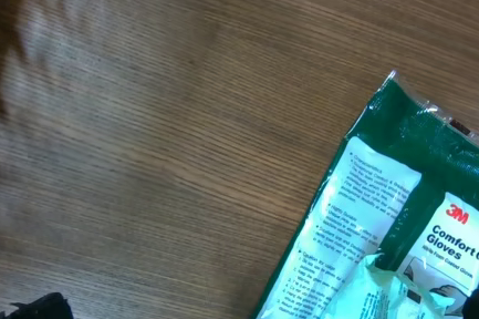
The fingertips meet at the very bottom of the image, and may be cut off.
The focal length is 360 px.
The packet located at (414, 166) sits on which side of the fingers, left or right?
Right
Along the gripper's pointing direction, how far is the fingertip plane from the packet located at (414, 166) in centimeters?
14.0 cm
